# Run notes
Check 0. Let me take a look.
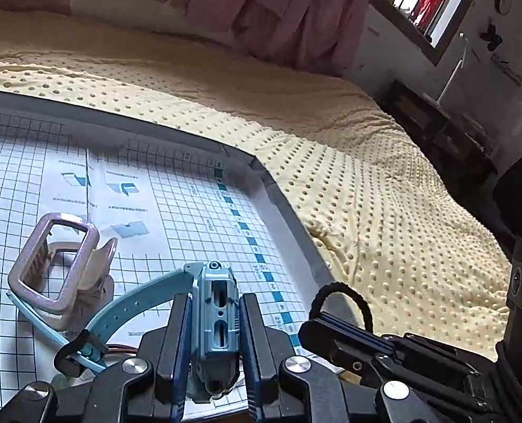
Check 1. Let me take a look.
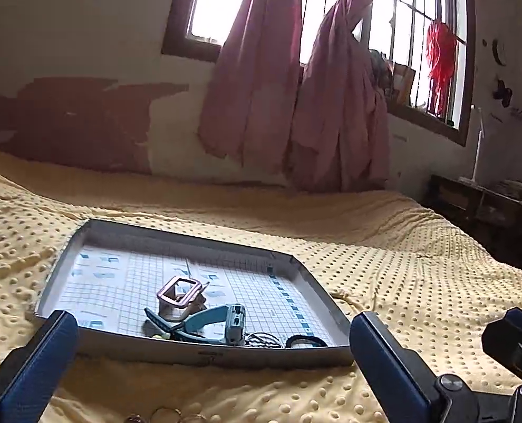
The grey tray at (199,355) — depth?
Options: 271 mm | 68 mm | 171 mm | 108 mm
271 mm
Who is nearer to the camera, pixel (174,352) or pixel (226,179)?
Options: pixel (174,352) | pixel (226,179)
pixel (174,352)
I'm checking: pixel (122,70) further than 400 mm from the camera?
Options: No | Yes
Yes
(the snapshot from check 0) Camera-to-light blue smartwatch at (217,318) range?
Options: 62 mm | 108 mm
108 mm
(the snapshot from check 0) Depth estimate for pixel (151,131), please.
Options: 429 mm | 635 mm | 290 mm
290 mm
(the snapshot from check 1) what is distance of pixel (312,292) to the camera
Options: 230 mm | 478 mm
478 mm
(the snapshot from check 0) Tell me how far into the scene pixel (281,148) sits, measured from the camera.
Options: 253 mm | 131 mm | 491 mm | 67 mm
491 mm
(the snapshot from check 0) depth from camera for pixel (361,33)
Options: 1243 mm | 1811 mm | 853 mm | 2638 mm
1243 mm
